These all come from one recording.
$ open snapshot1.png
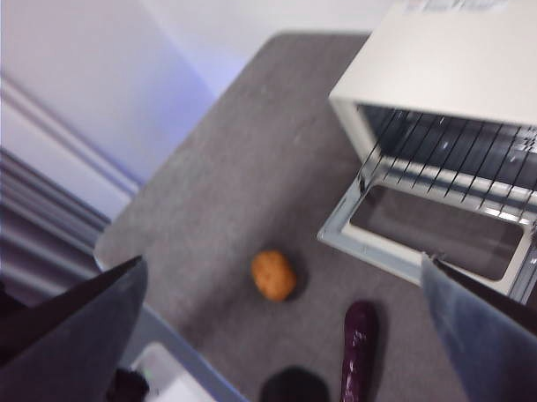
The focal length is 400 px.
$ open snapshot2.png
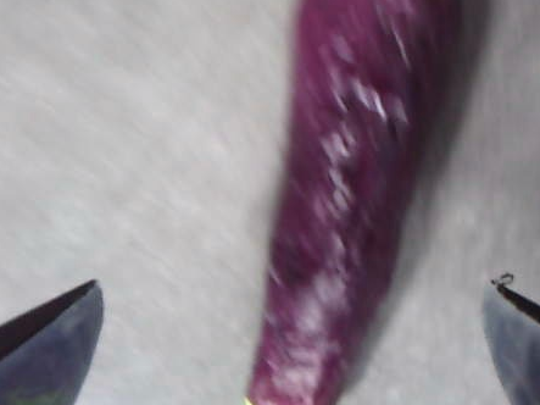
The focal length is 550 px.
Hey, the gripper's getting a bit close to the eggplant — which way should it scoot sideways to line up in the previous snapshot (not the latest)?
right
